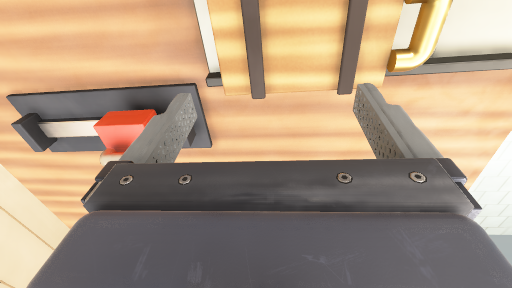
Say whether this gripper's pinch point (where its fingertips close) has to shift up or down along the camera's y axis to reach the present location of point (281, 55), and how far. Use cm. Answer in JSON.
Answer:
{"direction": "up", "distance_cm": 3.8}

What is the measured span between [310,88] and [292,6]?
6.2 centimetres

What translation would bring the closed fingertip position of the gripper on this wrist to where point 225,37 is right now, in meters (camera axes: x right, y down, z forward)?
(-0.033, -0.049, 0.010)

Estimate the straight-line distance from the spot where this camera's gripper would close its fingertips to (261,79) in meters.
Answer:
0.032

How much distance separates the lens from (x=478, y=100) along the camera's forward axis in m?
0.249

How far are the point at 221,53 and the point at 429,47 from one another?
14.5cm

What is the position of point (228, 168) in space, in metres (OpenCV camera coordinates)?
(-0.009, 0.008, 0.078)

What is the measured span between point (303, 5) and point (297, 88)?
0.060 meters

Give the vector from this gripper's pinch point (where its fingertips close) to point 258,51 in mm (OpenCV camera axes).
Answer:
(-9, -38, 9)

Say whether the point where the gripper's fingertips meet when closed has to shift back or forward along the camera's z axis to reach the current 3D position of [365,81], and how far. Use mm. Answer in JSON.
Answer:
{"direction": "forward", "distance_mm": 23}

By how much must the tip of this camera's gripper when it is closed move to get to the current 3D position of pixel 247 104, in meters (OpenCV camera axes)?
(-0.021, -0.017, 0.111)

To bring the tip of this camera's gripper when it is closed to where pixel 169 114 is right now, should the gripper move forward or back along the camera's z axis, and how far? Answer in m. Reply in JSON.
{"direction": "back", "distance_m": 0.024}

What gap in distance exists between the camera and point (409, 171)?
70mm

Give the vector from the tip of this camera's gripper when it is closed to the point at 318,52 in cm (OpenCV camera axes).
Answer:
(3.6, -3.9, 1.1)

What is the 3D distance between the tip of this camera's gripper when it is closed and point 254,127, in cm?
13.2

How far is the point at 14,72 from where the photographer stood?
26.8 cm

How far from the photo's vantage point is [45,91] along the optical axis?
11.05 inches

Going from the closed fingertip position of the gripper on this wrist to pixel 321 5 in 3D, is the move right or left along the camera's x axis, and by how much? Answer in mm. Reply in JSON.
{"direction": "right", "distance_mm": 33}

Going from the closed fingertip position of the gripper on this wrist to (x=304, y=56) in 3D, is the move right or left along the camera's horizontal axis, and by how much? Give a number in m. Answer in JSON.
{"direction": "right", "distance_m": 0.026}

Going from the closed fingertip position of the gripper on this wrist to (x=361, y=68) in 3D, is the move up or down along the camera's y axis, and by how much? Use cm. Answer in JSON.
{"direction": "up", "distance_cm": 2.8}
